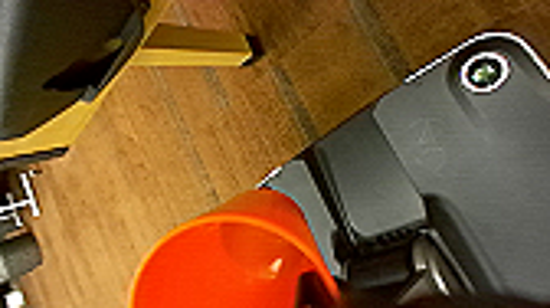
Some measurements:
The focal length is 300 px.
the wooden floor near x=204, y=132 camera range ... 51.4 inches
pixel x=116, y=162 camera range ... 77.3 inches
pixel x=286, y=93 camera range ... 38.8 inches
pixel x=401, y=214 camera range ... 21.7 inches
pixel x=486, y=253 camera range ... 17.7 inches
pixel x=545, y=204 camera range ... 16.2 inches
